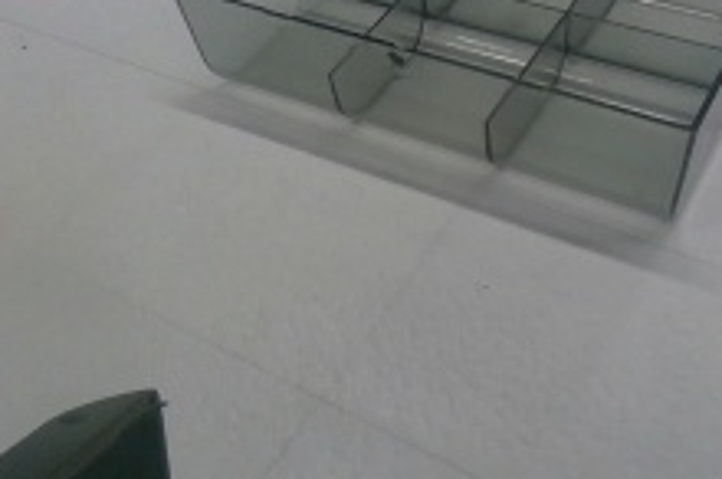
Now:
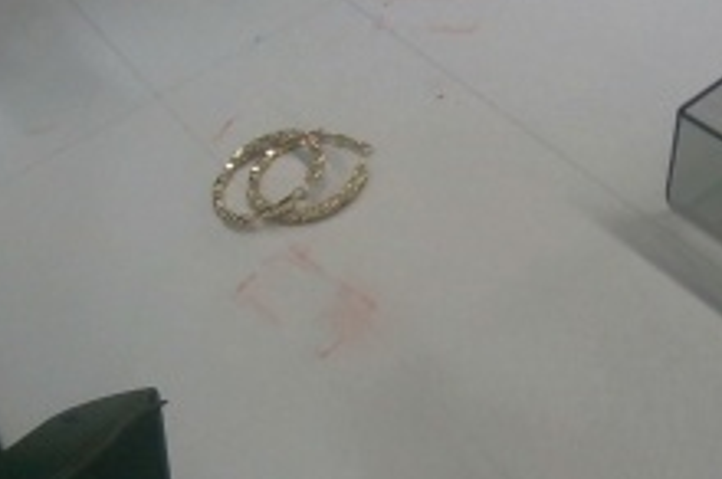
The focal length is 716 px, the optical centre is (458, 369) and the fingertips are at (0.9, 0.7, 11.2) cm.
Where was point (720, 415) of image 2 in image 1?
[277, 204]
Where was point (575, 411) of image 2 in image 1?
[167, 236]
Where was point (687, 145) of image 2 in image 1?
[198, 14]
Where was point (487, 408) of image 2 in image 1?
[95, 256]
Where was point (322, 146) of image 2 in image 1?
out of view
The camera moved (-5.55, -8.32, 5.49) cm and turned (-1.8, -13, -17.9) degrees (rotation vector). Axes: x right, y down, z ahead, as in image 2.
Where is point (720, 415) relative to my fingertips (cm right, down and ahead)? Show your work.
In image 1: (277, 204)
Lens distortion: small
With the camera's turn undone = (277, 204) rotated by (1.8, 13, 17.9) degrees = (501, 162)
Parallax in y = 162 − 415 = -253 px
Pixels from centre = 162 − 369 = -207 px
Depth = (focal length × move down − pixels from centre × move ahead) / parallax = (716 × (-8.32) − (-207) × 5.49) / (-253) = (-5957.12 − (-1136.43)) / (-253) = -4820.69 / (-253) = 19.1 cm
Right of the camera = (x − centre x) × depth / focal length = (720 − 458) × 19.1 / 716 = 7.0 cm
Down from the camera = (y − centre y) × depth / focal length = (415 − 369) × 19.1 / 716 = 1.2 cm
Offset = (right, down, depth) − fingertips = (7.0, 1.2, 19.1) − (0.9, 0.7, 11.2) = (6.1, 0.5, 7.9) cm
Between the fingers? no
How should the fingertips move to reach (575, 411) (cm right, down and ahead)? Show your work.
In image 1: (167, 236)
Lens distortion: small
With the camera's turn undone = (167, 236) rotated by (1.8, 13, 17.9) degrees = (394, 166)
Parallax in y = 166 − 411 = -245 px
Pixels from centre = 166 − 369 = -203 px
Depth = (focal length × move down − pixels from centre × move ahead) / parallax = (716 × (-8.32) − (-203) × 5.49) / (-245) = (-5957.12 − (-1114.47)) / (-245) = -4842.65 / (-245) = 19.8 cm
Right of the camera = (x − centre x) × depth / focal length = (575 − 458) × 19.8 / 716 = 3.2 cm
Down from the camera = (y − centre y) × depth / focal length = (411 − 369) × 19.8 / 716 = 1.2 cm
Offset = (right, down, depth) − fingertips = (3.2, 1.2, 19.8) − (0.9, 0.7, 11.2) = (2.3, 0.5, 8.6) cm
Between the fingers? no
